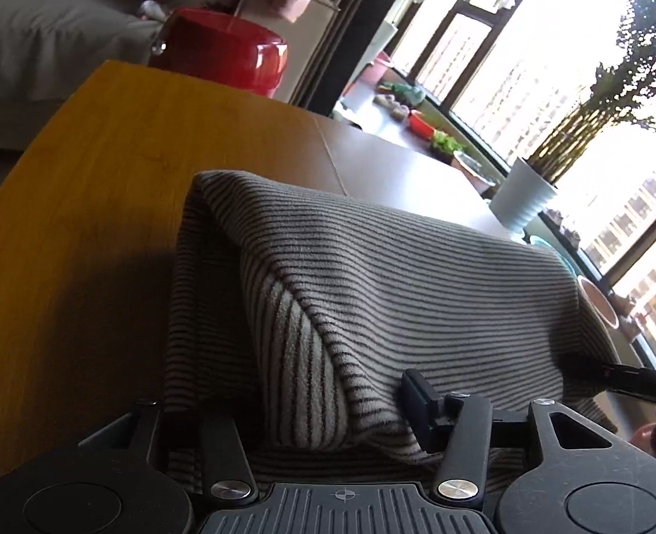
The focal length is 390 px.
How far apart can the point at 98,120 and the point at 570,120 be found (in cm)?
216.6

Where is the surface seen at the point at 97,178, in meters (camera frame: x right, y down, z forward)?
(-0.151, -0.059, 0.216)

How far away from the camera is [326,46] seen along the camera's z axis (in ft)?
3.449

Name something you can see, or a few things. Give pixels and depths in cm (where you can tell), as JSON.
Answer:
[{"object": "striped garment", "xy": [394, 294]}, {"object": "wooden table", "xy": [85, 191], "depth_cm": 20.3}]

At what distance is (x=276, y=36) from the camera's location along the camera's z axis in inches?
25.09

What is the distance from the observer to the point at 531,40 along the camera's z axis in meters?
2.214

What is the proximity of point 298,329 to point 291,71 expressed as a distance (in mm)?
937

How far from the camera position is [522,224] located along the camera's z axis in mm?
1914

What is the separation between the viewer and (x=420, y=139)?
2.679 meters

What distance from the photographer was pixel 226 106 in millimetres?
372

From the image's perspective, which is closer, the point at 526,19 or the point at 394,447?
the point at 394,447

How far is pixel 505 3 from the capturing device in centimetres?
229.7

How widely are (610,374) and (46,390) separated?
30.2 centimetres

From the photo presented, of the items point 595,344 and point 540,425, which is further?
point 595,344

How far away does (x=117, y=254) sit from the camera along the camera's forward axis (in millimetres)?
185

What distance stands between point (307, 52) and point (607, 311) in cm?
159.2

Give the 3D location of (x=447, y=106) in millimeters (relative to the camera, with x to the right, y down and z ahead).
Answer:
(991, -1365, 2949)

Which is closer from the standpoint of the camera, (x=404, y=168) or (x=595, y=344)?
(x=595, y=344)
